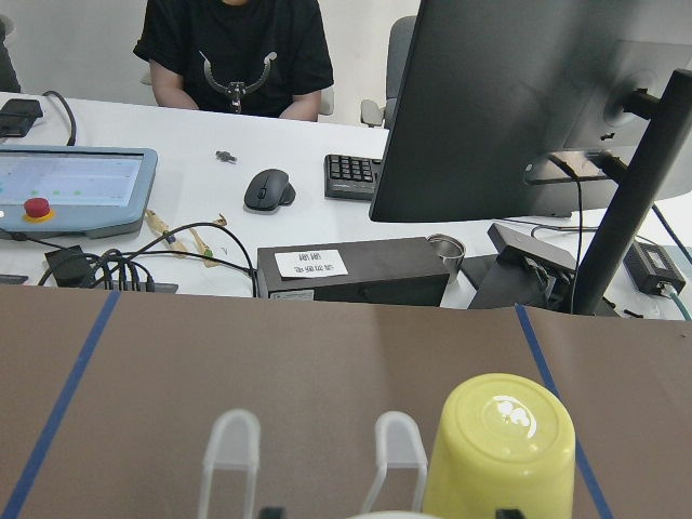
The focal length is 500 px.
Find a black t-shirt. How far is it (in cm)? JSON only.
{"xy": [234, 35], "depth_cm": 133.2}
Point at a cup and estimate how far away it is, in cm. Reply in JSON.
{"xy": [450, 249], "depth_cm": 70.9}
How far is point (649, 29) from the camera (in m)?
0.49
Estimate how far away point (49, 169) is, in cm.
75.8
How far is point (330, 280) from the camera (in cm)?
57.8
